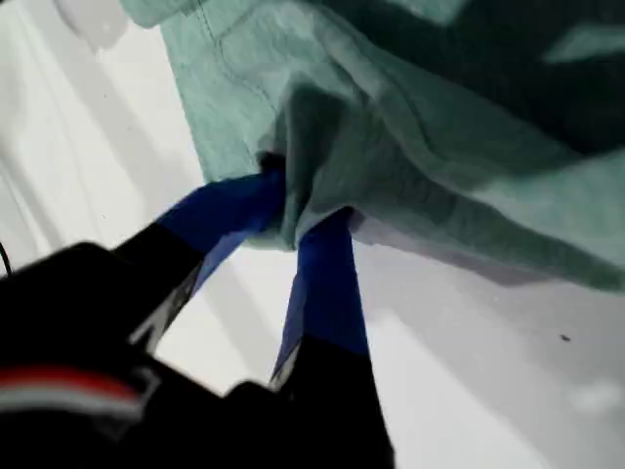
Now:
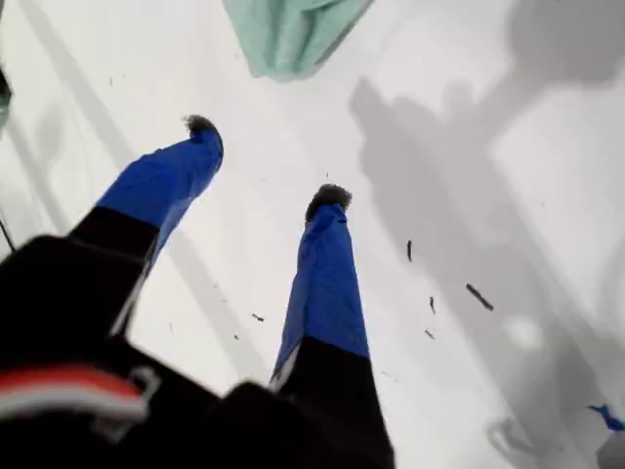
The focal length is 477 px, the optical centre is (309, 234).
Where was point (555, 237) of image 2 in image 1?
out of view
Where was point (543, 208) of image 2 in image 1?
out of view
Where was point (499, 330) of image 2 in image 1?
out of view
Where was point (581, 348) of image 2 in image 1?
out of view
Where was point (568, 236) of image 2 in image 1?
out of view
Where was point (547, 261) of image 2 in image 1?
out of view
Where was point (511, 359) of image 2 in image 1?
out of view
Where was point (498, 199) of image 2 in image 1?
out of view
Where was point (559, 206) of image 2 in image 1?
out of view
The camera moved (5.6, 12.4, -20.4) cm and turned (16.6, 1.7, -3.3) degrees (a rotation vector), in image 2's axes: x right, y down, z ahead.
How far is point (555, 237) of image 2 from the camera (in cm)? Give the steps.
Same point in image 1: out of view, so can't triangulate
Depth ~ 19.7 cm
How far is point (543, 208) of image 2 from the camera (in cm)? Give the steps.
Same point in image 1: out of view, so can't triangulate
Depth ~ 19.8 cm
